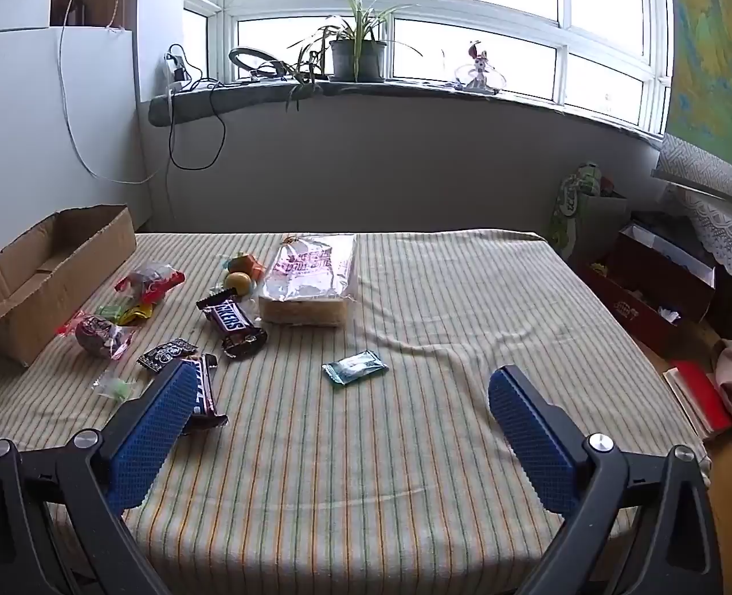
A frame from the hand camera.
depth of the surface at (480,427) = 0.23 m
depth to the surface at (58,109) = 0.38 m
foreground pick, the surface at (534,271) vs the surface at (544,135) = the surface at (534,271)
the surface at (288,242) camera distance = 0.37 m
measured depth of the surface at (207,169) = 0.75 m
